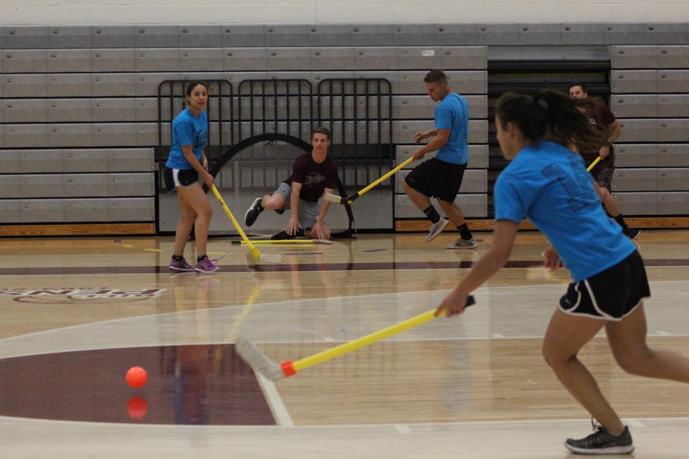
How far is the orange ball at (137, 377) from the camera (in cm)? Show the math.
Edge pixels: (125, 377), (147, 377)
Actual size ≈ 8.5 cm
Size in the image = 147 − 125 = 22 px
Focal length ≈ 1750 px
Depth = focal length × actual size / size in the image = 1750 × 8.5 / 22 = 676.1 cm
